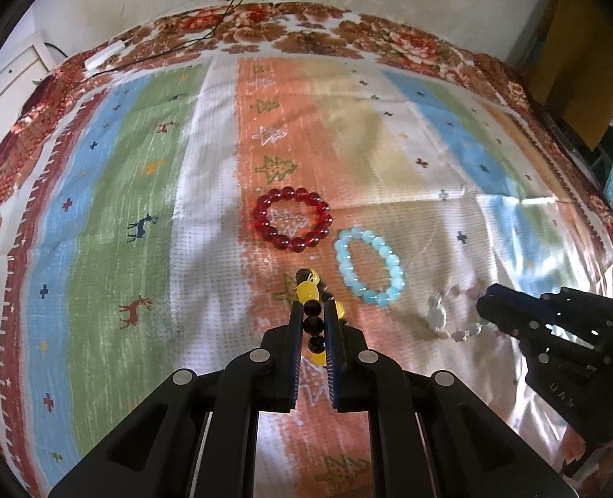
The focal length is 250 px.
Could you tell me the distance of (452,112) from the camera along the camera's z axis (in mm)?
409

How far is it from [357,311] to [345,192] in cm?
12.1

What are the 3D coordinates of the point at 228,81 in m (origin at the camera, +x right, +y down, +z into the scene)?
(-0.134, -0.281, 0.335)

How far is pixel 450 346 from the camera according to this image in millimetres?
185

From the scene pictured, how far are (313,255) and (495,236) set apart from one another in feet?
0.789

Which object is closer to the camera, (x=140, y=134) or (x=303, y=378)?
(x=303, y=378)

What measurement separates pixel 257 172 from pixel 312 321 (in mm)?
184

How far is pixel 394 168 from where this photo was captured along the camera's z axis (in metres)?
0.276

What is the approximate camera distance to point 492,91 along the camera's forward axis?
60.6 cm

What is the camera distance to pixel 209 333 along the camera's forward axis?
0.548 feet

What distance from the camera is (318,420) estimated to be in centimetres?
14.8

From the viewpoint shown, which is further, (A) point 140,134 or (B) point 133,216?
(A) point 140,134

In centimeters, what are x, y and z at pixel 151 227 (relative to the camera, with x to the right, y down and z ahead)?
(-14.6, -2.0, 20.1)

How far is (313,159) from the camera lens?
0.875ft

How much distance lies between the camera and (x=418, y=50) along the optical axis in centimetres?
55.3

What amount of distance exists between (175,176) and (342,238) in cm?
18.6

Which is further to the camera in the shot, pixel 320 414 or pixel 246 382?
pixel 320 414
